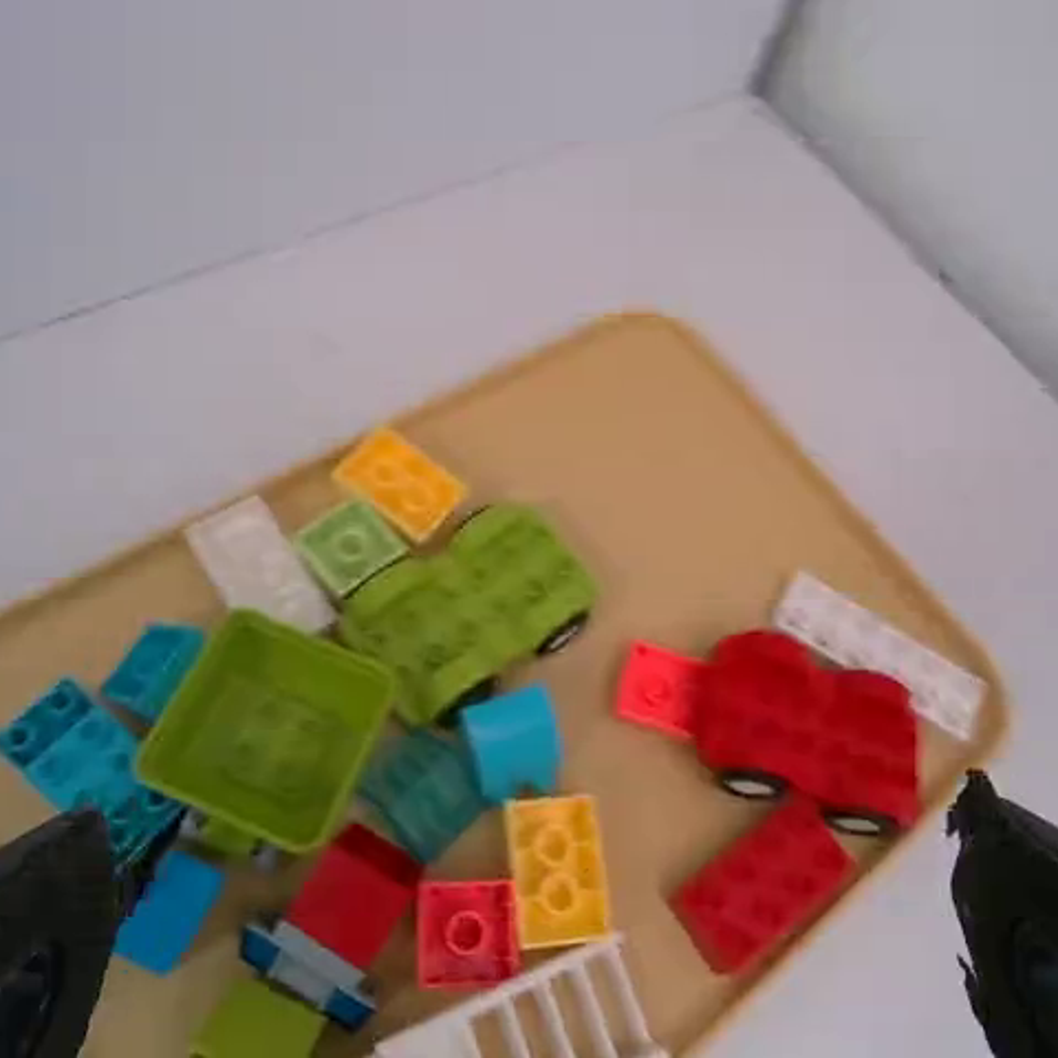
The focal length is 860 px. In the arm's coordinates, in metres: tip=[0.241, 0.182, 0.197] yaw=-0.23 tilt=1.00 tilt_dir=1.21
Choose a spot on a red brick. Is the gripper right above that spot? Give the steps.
Red brick: at (466, 933)
Spot straight below the gripper: (407, 978)
Error right in the picture ~ 0.016 m
Error up in the picture ~ 0.013 m
Picture right, in the arm's axes = (cos(yaw), sin(yaw)) = (cos(-0.23), sin(-0.23)) = (0.974, -0.228)
Picture up, in the arm's axes = (-sin(yaw), cos(yaw)) = (0.228, 0.974)
Move = error right * picture right + error up * picture up = 0.016 * (0.974, -0.228) + 0.013 * (0.228, 0.974) = (0.019, 0.009) m
New position = tip + move = (0.241, 0.182) + (0.019, 0.009) = (0.260, 0.191) m
Length of the move = sqrt(0.019**2 + 0.009**2) = 0.021 m
Lined up (within 0.02 m)? 0.021 >= 0.02, so no
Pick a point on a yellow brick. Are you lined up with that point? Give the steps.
Yellow brick: at (558, 871)
Spot straight below the gripper: (407, 978)
Error right in the picture ~ 0.049 m
Error up in the picture ~ 0.033 m
Picture right, in the arm's axes = (cos(yaw), sin(yaw)) = (cos(-0.23), sin(-0.23)) = (0.974, -0.228)
Picture up, in the arm's axes = (-sin(yaw), cos(yaw)) = (0.228, 0.974)
Move = error right * picture right + error up * picture up = 0.049 * (0.974, -0.228) + 0.033 * (0.228, 0.974) = (0.055, 0.021) m
New position = tip + move = (0.241, 0.182) + (0.055, 0.021) = (0.296, 0.203) m
Length of the move = sqrt(0.055**2 + 0.021**2) = 0.059 m
Lined up (within 0.02 m)? 0.059 >= 0.02, so no
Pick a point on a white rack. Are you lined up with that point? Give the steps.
White rack: at (525, 1019)
Spot straight below the gripper: (407, 978)
Error right in the picture ~ 0.038 m
Error up in the picture ~ -0.013 m
Picture right, in the arm's axes = (cos(yaw), sin(yaw)) = (cos(-0.23), sin(-0.23)) = (0.974, -0.228)
Picture up, in the arm's axes = (-sin(yaw), cos(yaw)) = (0.228, 0.974)
Move = error right * picture right + error up * picture up = 0.038 * (0.974, -0.228) + (-0.013) * (0.228, 0.974) = (0.034, -0.021) m
New position = tip + move = (0.241, 0.182) + (0.034, -0.021) = (0.275, 0.161) m
Length of the move = sqrt(0.034**2 + (-0.021)**2) = 0.040 m
Lined up (within 0.02 m)? 0.040 >= 0.02, so no
